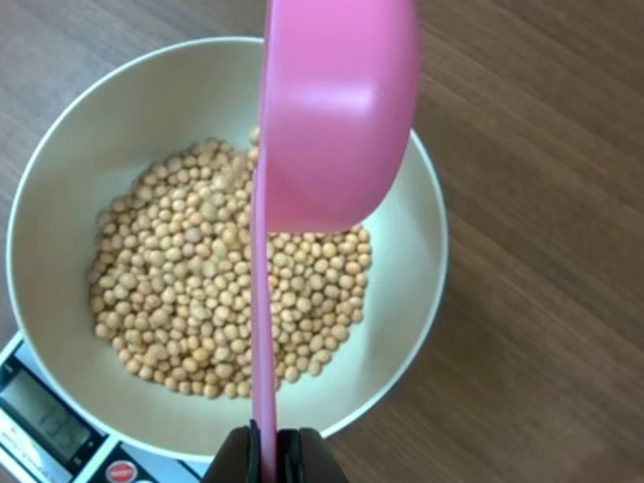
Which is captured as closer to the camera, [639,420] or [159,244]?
[159,244]

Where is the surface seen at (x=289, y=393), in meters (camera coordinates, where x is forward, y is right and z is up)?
(0.243, -0.015, -0.067)

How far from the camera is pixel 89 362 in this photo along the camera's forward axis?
21.7 cm

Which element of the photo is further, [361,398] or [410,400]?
[410,400]

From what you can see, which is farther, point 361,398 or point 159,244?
point 159,244

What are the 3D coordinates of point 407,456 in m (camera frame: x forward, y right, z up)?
(0.283, 0.043, -0.110)

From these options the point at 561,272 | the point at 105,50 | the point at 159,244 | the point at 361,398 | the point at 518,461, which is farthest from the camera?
the point at 105,50

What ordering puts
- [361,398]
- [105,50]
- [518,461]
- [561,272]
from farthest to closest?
[105,50]
[561,272]
[518,461]
[361,398]

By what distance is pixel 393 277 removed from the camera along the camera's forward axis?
0.802 feet

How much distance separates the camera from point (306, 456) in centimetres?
7.9

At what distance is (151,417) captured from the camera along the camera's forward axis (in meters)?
0.209

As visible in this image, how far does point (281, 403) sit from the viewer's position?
239 millimetres

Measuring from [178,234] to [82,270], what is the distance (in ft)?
0.152

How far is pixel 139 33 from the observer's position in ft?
1.139

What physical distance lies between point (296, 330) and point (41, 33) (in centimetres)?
26.2

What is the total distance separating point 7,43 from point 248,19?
157 millimetres

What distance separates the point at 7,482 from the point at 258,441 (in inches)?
10.23

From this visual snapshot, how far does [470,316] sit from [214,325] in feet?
0.463

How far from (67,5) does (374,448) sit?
13.07 inches

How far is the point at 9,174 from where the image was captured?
0.318 meters

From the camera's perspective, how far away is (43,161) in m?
0.216

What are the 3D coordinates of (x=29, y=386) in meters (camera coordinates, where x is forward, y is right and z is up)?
(0.267, -0.148, -0.074)

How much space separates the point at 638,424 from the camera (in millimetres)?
293
